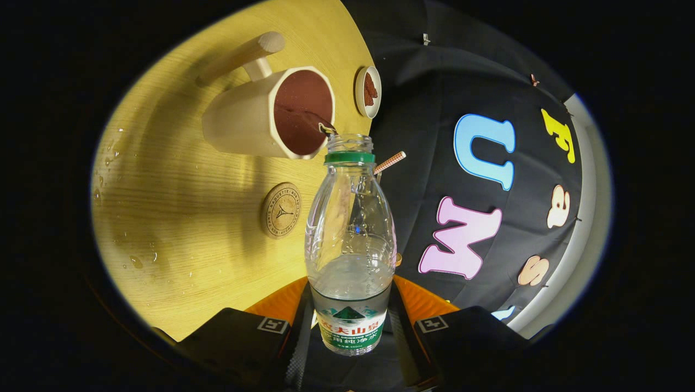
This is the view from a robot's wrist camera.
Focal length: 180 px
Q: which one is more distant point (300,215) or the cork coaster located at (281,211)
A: point (300,215)
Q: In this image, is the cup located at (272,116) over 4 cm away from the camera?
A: Yes
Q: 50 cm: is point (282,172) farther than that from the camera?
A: No
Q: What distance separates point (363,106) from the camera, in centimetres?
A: 44.0
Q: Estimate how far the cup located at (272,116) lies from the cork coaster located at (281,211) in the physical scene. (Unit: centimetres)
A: 19.2
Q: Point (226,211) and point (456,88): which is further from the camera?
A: point (456,88)
